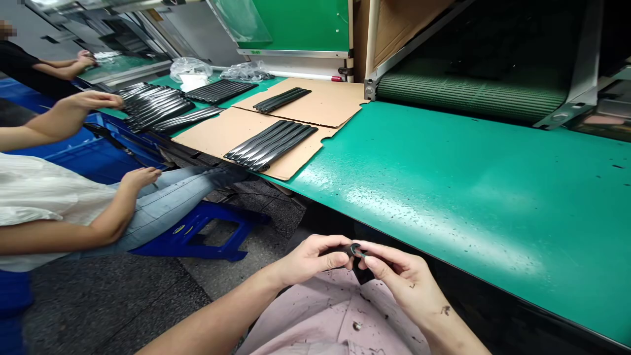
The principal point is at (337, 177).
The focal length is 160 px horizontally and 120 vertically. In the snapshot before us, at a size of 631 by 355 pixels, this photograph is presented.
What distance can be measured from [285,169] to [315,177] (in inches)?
3.02

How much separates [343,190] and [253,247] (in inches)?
48.38

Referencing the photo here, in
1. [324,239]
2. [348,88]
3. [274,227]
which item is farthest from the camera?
[274,227]

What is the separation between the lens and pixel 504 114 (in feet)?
1.304

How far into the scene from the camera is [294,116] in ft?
1.693

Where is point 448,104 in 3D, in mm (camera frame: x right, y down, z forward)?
(314, -273, 444)

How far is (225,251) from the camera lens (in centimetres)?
96.1

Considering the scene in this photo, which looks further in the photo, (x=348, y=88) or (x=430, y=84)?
(x=348, y=88)

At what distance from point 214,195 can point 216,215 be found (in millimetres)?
767

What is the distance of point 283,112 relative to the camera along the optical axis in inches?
21.23

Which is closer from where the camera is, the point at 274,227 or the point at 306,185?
the point at 306,185

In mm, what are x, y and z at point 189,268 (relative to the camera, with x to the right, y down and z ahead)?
(-1099, 896, 1160)

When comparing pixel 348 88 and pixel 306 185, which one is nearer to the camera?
pixel 306 185

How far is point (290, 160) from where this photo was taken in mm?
389

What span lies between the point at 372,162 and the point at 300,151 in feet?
0.619

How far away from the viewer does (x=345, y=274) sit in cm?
37.5

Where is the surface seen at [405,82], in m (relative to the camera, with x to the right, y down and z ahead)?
(0.199, -0.366, 0.455)

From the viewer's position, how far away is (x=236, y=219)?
3.308ft

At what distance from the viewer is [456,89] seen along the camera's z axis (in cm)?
41.0

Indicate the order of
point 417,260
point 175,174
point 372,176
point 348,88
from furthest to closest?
point 175,174
point 348,88
point 372,176
point 417,260

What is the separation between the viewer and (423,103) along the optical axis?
19.02 inches

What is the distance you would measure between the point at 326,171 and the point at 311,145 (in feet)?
0.373

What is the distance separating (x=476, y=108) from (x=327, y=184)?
0.477 metres
